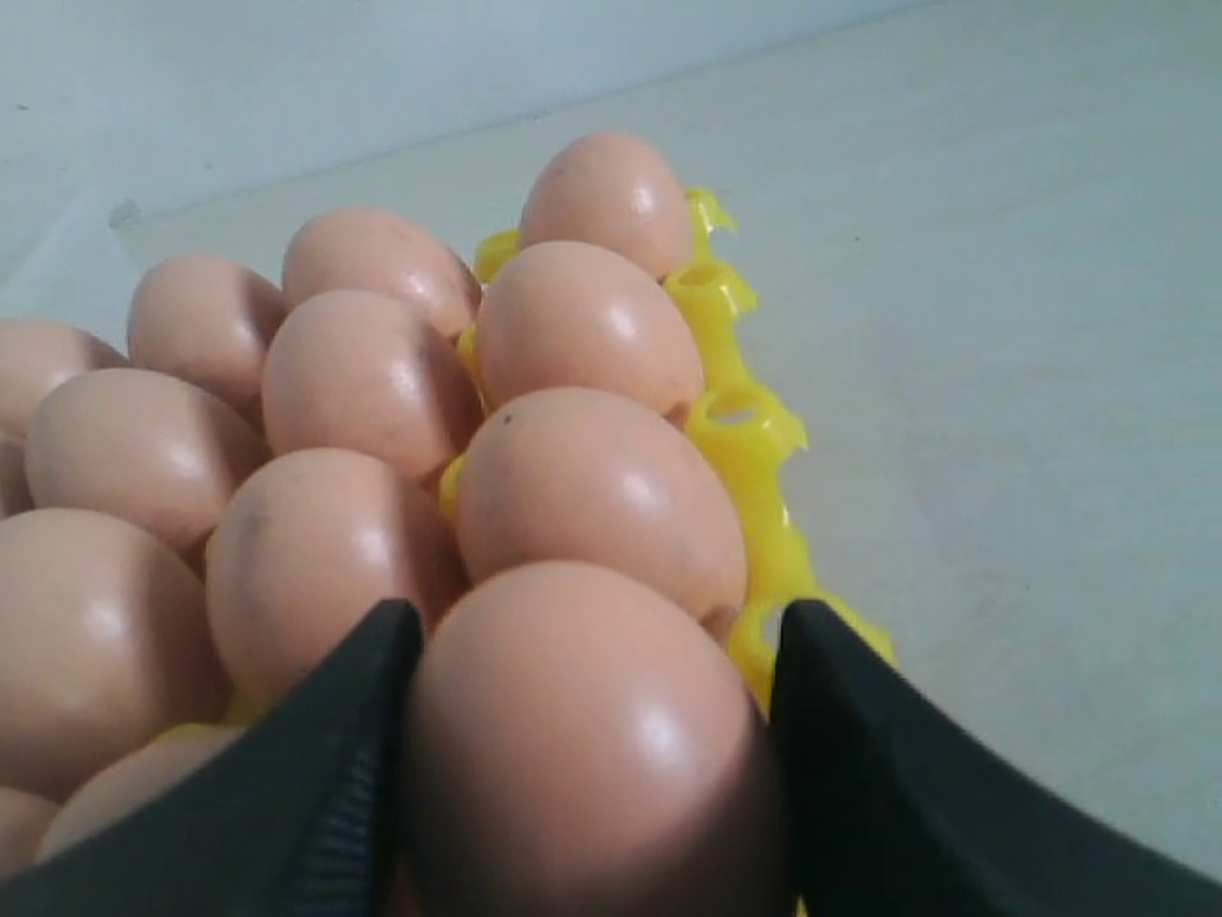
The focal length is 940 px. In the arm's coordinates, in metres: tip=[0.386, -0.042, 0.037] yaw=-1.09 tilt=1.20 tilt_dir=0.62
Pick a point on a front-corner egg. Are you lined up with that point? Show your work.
Front-corner egg: pixel (594, 747)
Going straight down, the gripper lands at: (604, 667)
Error right in the picture ≈ 0.006 m
Error up in the picture ≈ -0.023 m
Picture right, in the arm's axes = (cos(yaw), sin(yaw)) = (cos(-1.09), sin(-1.09)) = (0.462, -0.887)
Picture up, in the arm's axes = (-sin(yaw), cos(yaw)) = (0.887, 0.462)
Move = error right · picture right + error up · picture up = 0.006 · (0.462, -0.887) + (-0.023) · (0.887, 0.462) = (-0.018, -0.016) m
New position = tip + move = (0.386, -0.042) + (-0.018, -0.016) = (0.368, -0.058) m
Length of the move = √((-0.018)² + (-0.016)²) = 0.024 m
Lined up (within 0.02 m)? 0.024 ≥ 0.02, so no
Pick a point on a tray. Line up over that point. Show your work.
Tray: pixel (736, 409)
Going straight down, the gripper lands at: (604, 667)
Error right in the picture ≈ 0.020 m
Error up in the picture ≈ 0.051 m
Picture right, in the arm's axes = (cos(yaw), sin(yaw)) = (cos(-1.09), sin(-1.09)) = (0.462, -0.887)
Picture up, in the arm's axes = (-sin(yaw), cos(yaw)) = (0.887, 0.462)
Move = error right · picture right + error up · picture up = 0.020 · (0.462, -0.887) + 0.051 · (0.887, 0.462) = (0.054, 0.006) m
New position = tip + move = (0.386, -0.042) + (0.054, 0.006) = (0.440, -0.036) m
Length of the move = √(0.054² + 0.006²) = 0.054 m
Lined up before the move (within 0.02 m)? 0.054 ≥ 0.02, so no
